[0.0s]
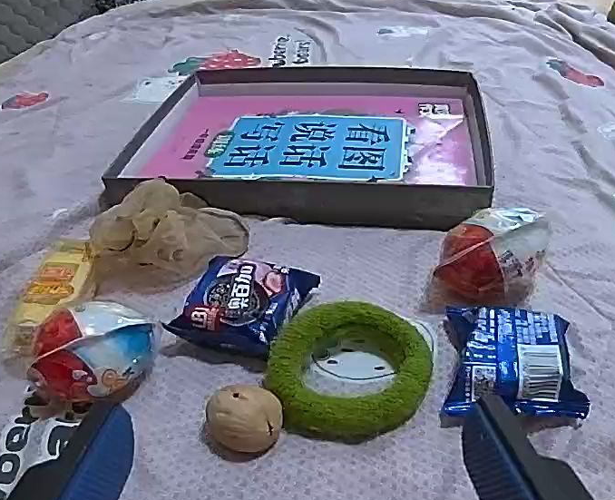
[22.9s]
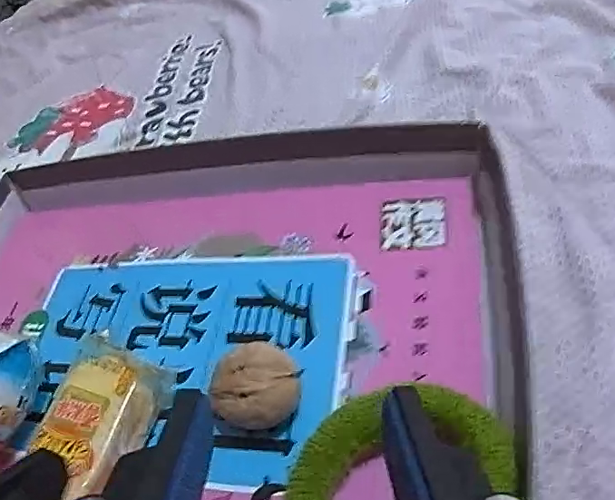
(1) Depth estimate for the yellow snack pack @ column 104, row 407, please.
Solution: 194 mm
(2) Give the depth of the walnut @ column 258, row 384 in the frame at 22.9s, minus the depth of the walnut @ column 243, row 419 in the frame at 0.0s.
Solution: -32 mm
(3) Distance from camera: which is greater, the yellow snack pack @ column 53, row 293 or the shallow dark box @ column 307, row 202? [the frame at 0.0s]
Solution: the shallow dark box
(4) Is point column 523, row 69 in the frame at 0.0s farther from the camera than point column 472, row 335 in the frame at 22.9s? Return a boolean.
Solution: true
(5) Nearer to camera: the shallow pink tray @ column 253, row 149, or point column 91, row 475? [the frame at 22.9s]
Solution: point column 91, row 475
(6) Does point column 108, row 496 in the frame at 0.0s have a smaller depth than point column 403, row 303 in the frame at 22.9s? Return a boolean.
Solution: true
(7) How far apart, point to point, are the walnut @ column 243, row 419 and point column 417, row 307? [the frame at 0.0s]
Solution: 132 mm
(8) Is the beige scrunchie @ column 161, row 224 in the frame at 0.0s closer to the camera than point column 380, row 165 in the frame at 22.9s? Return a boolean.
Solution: false
